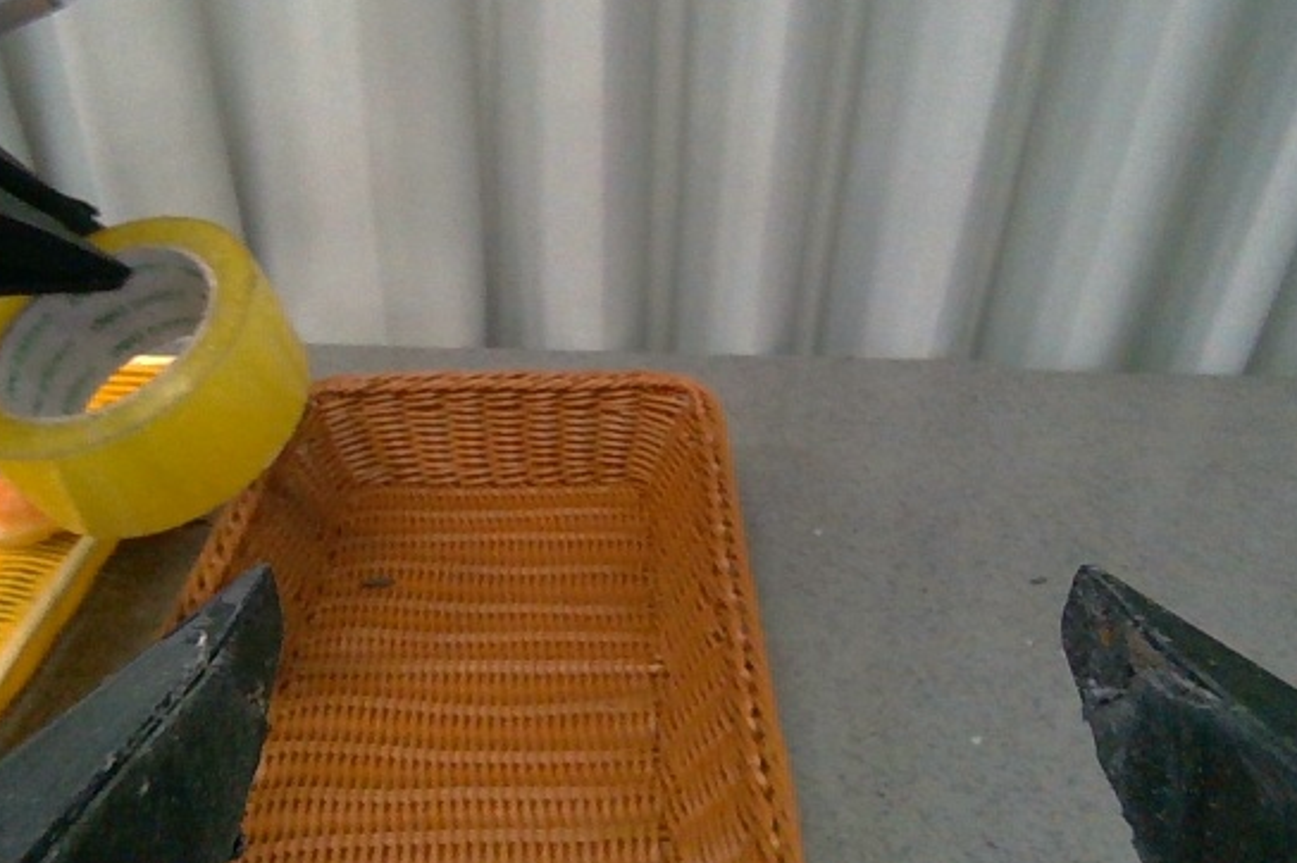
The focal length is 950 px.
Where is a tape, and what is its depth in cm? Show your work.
Position in the image: (137, 466)
Edges: (2, 473), (273, 291)
Size in the image = sqrt((273 - 2)**2 + (473 - 291)**2) = 326 px
Actual size ~ 10.3 cm
Depth = focal length * actual size / size in the image = 950 * 10.3 / 326 = 30.0 cm
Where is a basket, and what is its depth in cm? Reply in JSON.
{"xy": [523, 740], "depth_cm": 40.1}
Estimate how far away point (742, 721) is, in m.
0.347
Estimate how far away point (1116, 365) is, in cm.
71.1
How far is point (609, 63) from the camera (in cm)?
62.2
